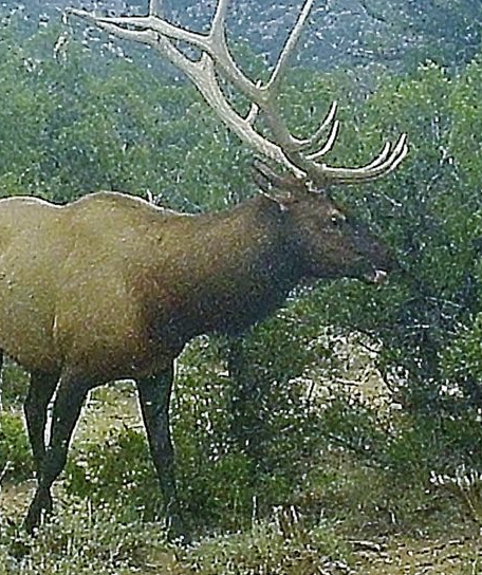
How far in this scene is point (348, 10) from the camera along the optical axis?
2301cm

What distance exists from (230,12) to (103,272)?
70.2 feet

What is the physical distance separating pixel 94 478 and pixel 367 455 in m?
1.63

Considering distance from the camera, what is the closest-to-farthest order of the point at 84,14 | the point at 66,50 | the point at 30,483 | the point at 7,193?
the point at 84,14, the point at 30,483, the point at 7,193, the point at 66,50

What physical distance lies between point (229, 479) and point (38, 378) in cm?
126

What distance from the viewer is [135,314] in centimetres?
724

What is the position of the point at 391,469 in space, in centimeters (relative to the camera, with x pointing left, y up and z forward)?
(-89, -107, 832)

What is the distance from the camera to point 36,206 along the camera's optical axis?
8.09m

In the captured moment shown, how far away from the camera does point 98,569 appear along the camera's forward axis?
283 inches

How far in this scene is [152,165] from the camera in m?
12.6

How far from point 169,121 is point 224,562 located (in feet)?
31.8

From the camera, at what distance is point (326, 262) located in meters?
7.26

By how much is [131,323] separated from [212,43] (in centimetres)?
152

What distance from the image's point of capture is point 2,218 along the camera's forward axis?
808 cm

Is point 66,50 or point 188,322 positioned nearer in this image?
point 188,322

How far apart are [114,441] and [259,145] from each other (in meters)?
3.50

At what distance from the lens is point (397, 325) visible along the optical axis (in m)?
8.20

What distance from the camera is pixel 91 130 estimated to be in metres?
13.6

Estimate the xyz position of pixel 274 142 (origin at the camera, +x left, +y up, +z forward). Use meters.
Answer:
(-0.17, 0.76, 7.30)

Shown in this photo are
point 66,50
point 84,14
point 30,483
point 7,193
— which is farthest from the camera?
point 66,50

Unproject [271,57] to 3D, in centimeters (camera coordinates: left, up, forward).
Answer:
(-45, 341, 2074)

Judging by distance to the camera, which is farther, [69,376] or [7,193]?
[7,193]

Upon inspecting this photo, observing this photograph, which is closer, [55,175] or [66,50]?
[55,175]
